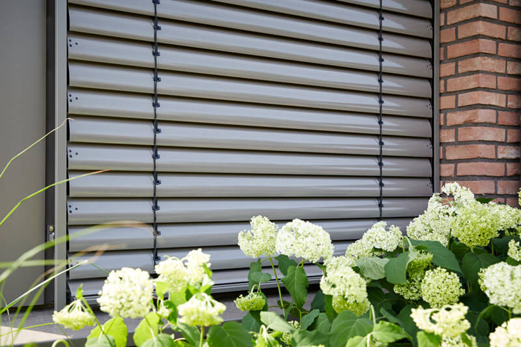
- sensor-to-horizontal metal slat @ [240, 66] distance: 2.47 meters.
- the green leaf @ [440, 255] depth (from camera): 1.68 meters.
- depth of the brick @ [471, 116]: 2.83 meters.
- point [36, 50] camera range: 2.30 meters.
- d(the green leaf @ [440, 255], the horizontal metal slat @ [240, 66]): 1.11 meters.
